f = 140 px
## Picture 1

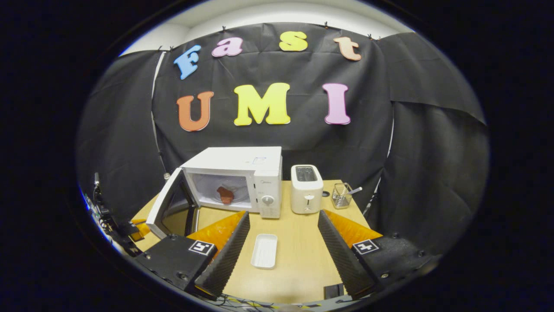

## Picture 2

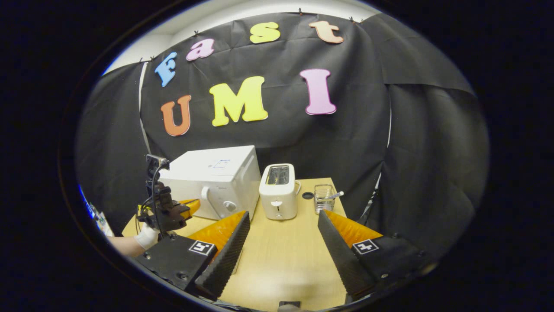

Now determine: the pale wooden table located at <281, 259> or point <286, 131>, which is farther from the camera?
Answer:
point <286, 131>
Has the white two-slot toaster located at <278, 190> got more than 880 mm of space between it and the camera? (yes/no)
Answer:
no
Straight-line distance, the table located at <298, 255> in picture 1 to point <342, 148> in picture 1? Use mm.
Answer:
758 mm
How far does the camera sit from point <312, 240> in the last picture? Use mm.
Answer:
378 mm
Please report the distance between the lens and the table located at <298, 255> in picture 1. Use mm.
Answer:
344 mm
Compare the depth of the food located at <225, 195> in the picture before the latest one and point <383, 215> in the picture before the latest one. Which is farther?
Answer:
point <383, 215> in the picture before the latest one
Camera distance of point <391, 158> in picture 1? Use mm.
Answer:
790 mm
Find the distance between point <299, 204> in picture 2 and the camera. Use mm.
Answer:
565 mm
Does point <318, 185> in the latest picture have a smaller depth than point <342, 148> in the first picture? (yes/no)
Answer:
yes
